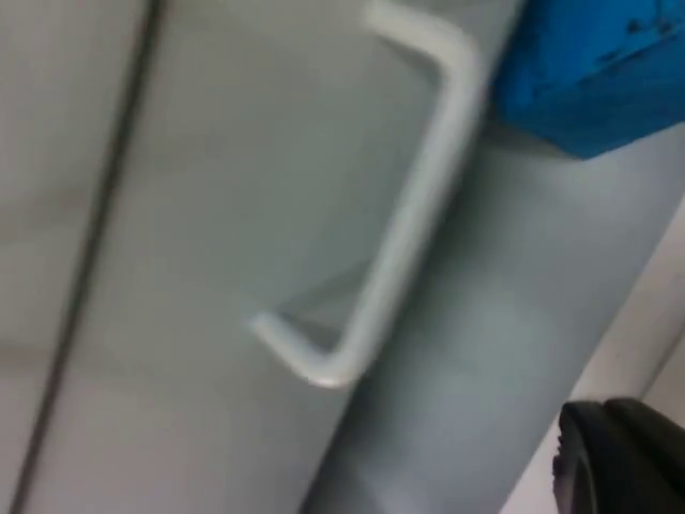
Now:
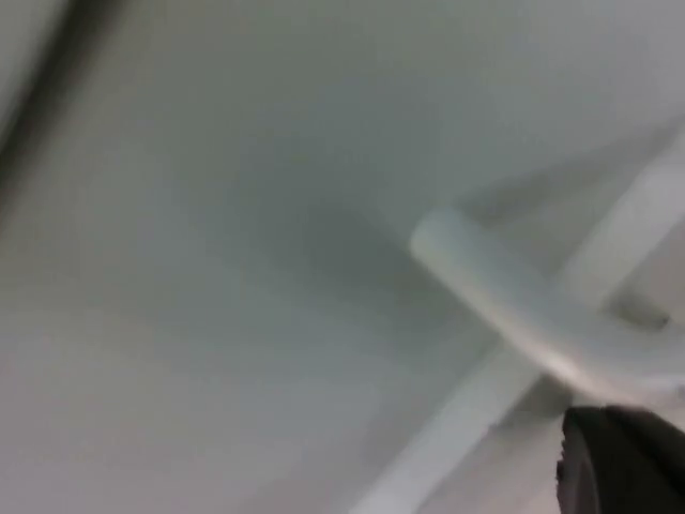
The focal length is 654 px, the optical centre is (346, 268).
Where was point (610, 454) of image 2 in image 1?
on the gripper
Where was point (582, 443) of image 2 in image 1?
on the gripper
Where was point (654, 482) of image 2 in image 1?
on the gripper
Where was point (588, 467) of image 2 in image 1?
on the gripper
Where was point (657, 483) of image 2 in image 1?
on the gripper
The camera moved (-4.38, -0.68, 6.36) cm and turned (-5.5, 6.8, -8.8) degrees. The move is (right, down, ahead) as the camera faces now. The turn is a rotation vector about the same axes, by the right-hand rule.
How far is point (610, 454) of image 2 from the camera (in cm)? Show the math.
Same point in image 1: it moves with the camera, so can't triangulate
Estimated depth: about 9.7 cm
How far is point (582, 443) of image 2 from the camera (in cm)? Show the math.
Same point in image 1: it moves with the camera, so can't triangulate
Estimated depth: about 10.5 cm
